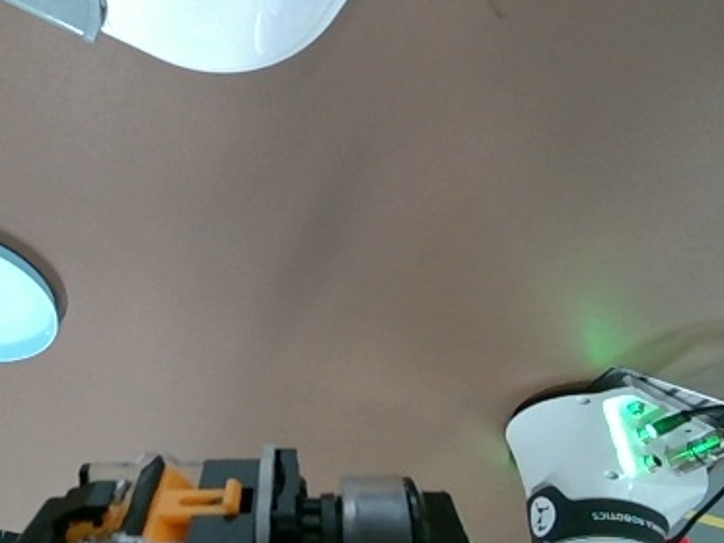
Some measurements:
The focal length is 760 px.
Identify whichever of pixel [695, 415] and pixel [215, 238] lies farther from the camera.
pixel [695, 415]
Camera-to-pixel [88, 339] range (m)? No need to be exact.
0.76 m
I'm wondering how far pixel [337, 172] is from pixel [376, 146]. [m] No need to be exact.
0.04 m
